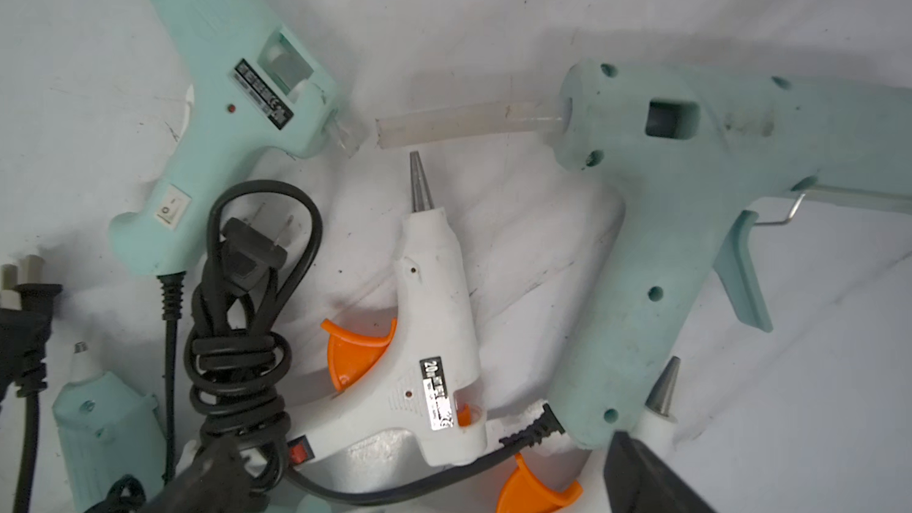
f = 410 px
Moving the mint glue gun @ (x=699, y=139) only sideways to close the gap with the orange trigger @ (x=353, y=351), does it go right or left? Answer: Left
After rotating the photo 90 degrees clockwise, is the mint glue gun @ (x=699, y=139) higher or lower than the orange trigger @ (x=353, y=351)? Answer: Lower
